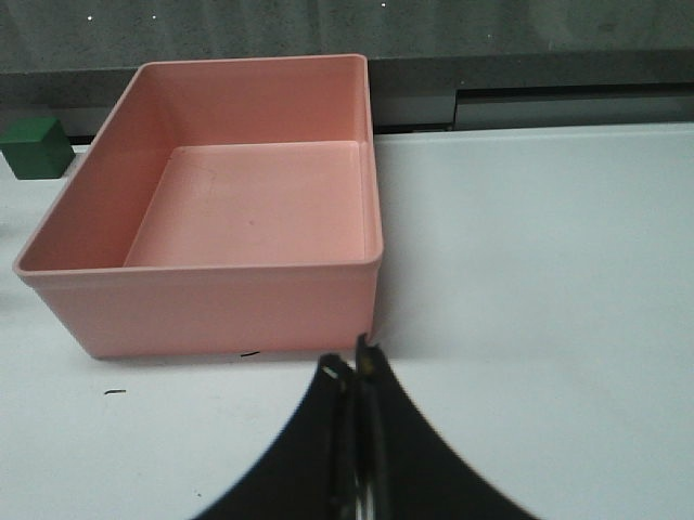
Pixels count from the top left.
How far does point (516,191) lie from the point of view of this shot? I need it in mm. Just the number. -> 550
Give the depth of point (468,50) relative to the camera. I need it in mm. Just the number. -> 587
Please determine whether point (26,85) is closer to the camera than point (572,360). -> No.
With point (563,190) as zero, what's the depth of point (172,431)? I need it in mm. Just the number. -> -184
